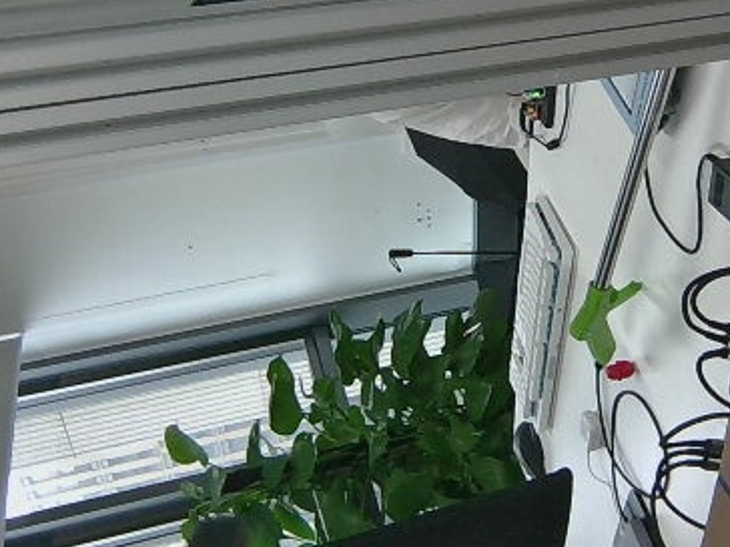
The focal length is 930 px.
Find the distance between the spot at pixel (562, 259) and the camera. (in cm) Close to 129.8 centimeters.
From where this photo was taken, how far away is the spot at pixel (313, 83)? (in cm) About 47.7 centimeters.
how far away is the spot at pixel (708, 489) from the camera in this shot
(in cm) That's 99.2 centimeters.
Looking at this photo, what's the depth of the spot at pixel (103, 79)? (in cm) 45.5 centimeters from the camera.
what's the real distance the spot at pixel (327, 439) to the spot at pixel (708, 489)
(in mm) Somewhere around 2260 millimeters.
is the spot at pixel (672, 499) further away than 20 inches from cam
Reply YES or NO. YES.
